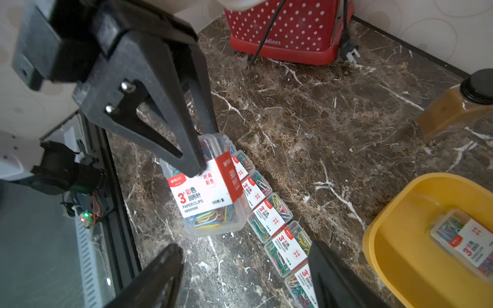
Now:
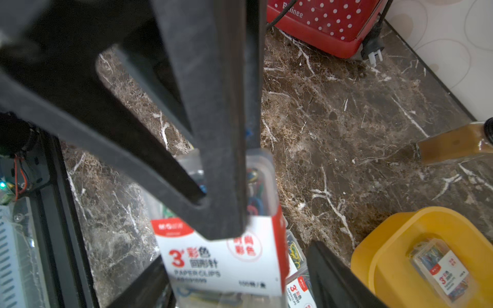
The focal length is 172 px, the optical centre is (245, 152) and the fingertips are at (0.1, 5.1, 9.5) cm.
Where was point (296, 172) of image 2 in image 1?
[297, 169]
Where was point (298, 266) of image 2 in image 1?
[307, 253]
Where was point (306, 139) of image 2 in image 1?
[303, 139]
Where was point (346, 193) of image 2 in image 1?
[348, 181]
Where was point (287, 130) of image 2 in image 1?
[284, 136]
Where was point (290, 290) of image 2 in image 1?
[302, 274]
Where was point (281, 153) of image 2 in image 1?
[282, 156]
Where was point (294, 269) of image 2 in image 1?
[304, 255]
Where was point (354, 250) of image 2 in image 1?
[364, 232]
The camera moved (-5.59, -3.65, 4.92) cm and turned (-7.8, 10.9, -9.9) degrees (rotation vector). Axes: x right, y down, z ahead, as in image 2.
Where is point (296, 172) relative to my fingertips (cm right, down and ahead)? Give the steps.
In image 1: (297, 169)
Lens distortion: small
Without the rotation = (297, 169) rotated by (7.8, -10.9, 9.9) degrees = (261, 151)
Disparity in x = 261 - 296 = -35 px
Pixels from centre = 261 - 245 = 16 px
Depth = (focal length * move right - pixels from centre * move ahead) / disparity = (172 * (-5.59) - 16 * 4.92) / (-35) = (-961.48 - 78.72) / (-35) = -1040.2 / (-35) = 29.7 cm
Right of the camera ~ 8.7 cm
Down from the camera ~ 3.1 cm
From the fingertips = (right, down, depth) - fingertips = (8.7, 3.1, 29.7) - (0.1, 5.1, 9.5) = (8.6, -2.0, 20.2) cm
Is that point where the fingertips would close? no
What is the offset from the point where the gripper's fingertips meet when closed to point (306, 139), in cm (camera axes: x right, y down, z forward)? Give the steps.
In image 1: (303, 139)
Lens distortion: small
Without the rotation = (303, 139) rotated by (7.8, -10.9, 9.9) degrees = (272, 123)
Disparity in x = 272 - 306 = -34 px
Pixels from centre = 272 - 245 = 27 px
Depth = (focal length * move right - pixels from centre * move ahead) / disparity = (172 * (-5.59) - 27 * 4.92) / (-34) = (-961.48 - 132.84) / (-34) = -1094.32 / (-34) = 32.2 cm
Right of the camera = (x - centre x) * depth / focal length = (306 - 245) * 32.2 / 172 = 11.4 cm
Down from the camera = (y - centre y) * depth / focal length = (139 - 152) * 32.2 / 172 = -2.4 cm
From the fingertips = (right, down, depth) - fingertips = (11.4, -2.4, 32.2) - (0.1, 5.1, 9.5) = (11.3, -7.5, 22.7) cm
Is that point where the fingertips would close? no
